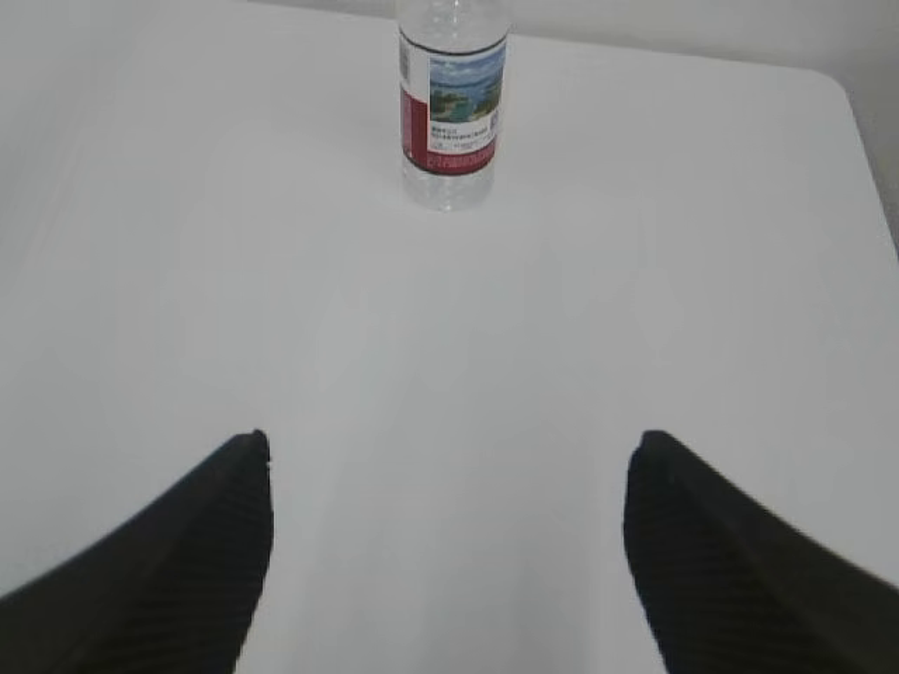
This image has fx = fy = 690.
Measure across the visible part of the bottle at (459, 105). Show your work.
Actual size ≈ 5.9 cm
Endpoints: (401, 105), (499, 105)
Size in the image = 499 − 401 = 98 px
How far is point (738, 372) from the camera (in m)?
0.403
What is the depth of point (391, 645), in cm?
31.1
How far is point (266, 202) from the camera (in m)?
0.467
